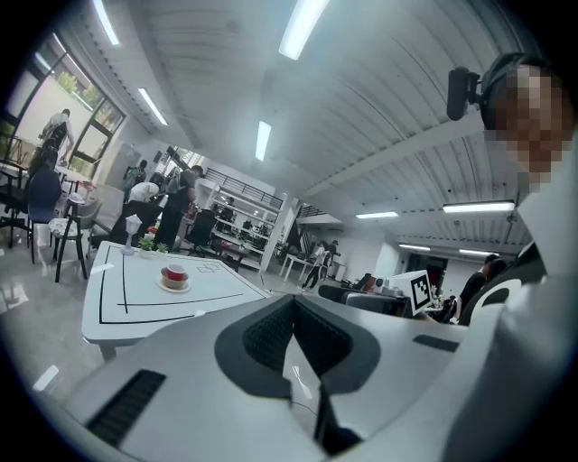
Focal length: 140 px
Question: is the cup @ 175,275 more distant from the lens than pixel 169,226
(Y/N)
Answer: N

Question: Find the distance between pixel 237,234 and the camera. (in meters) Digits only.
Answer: 3.797

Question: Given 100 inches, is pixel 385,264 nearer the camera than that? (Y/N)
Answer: N

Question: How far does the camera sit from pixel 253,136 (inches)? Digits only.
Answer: 96.9

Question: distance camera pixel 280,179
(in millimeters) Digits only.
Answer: 3853

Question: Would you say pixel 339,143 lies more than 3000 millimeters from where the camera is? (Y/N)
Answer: N

